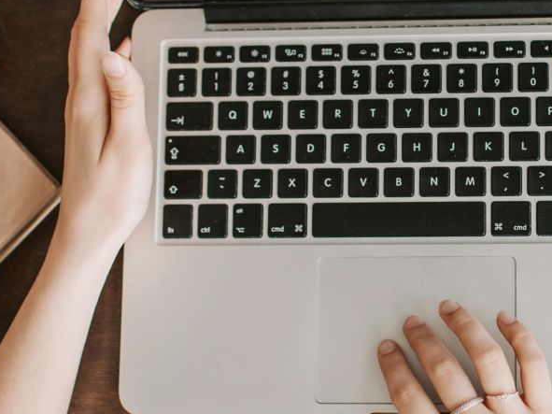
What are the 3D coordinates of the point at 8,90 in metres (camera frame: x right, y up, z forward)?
(-0.21, 0.10, 0.83)

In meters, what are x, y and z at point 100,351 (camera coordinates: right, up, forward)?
(-0.13, -0.11, 0.79)

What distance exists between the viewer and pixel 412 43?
0.73m

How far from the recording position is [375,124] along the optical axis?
0.74 metres

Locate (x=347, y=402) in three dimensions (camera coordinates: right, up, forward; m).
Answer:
(0.06, -0.14, 0.74)

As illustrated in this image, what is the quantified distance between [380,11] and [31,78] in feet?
0.97

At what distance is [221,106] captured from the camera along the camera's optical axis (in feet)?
2.52

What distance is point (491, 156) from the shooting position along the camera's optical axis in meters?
0.71

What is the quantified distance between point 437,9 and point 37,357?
0.39 metres

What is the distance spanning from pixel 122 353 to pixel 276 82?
0.23 meters

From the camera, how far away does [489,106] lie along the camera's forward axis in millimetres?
715

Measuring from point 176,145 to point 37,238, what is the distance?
0.45 feet

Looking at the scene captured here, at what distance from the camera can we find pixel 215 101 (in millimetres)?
768

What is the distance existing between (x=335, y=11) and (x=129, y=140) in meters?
0.18

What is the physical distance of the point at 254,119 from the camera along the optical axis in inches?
29.9

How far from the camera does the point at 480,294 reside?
71 centimetres

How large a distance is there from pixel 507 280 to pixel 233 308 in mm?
207

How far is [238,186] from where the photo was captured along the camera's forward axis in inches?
29.9
